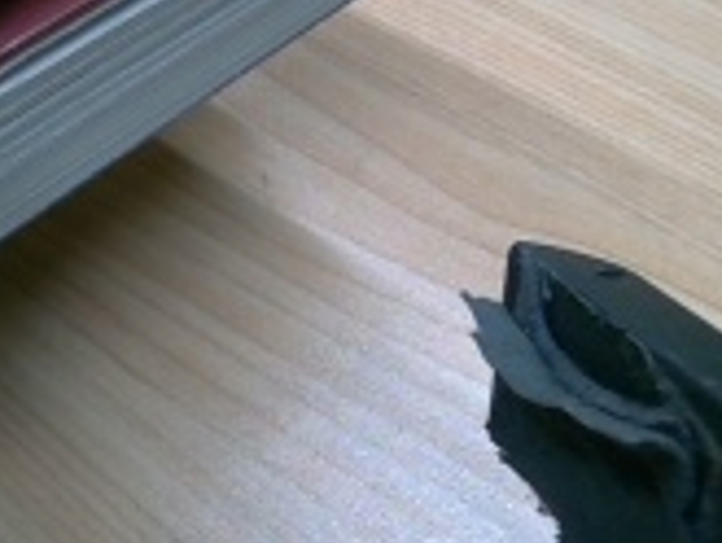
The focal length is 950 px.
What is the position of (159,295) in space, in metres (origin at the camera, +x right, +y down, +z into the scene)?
(-0.035, 0.004, 0.163)

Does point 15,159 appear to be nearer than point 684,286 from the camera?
Yes

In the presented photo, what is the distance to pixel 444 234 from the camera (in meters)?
0.182

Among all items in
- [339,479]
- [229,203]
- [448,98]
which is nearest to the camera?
[339,479]

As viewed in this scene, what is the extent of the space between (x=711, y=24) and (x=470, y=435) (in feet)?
0.406

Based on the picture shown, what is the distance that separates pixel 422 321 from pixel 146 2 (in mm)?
86

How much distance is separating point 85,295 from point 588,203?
0.316ft

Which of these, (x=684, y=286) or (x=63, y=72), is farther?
(x=684, y=286)

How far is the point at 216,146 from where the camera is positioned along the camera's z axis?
18.6 centimetres

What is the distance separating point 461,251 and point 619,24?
0.260 feet

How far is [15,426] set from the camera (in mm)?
143

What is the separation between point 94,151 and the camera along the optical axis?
0.108 meters

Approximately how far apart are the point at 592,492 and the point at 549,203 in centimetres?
11.0

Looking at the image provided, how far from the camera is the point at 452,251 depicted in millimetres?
180

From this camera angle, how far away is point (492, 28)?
21.9 centimetres

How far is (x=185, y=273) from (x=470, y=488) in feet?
0.192

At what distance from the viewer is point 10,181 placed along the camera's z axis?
0.098 metres

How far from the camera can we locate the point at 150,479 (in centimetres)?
14.3

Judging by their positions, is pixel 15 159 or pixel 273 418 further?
pixel 273 418

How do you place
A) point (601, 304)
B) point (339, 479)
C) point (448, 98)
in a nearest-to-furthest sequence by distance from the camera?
point (601, 304), point (339, 479), point (448, 98)

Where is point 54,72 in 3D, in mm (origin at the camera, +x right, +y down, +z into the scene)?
(-31, -20, 93)

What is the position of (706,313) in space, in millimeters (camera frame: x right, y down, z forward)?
(58, 7, 182)

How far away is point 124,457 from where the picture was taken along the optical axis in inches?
5.68
